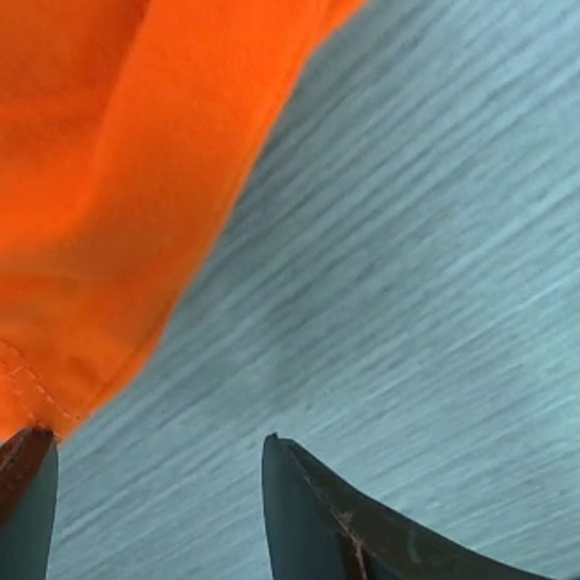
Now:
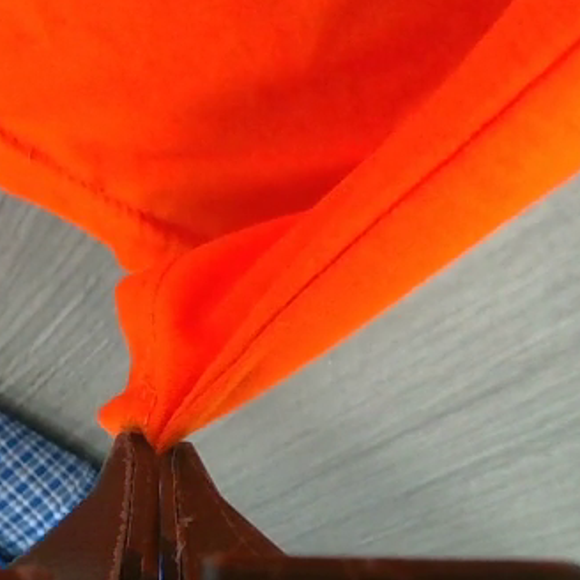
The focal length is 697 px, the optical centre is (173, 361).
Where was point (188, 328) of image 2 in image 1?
moved
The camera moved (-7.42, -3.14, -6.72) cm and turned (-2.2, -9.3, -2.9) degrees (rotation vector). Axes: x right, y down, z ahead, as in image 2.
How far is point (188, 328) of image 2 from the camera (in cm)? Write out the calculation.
Same point in image 1: it moved, so can't triangulate
Depth by eye ≈ 14.6 cm
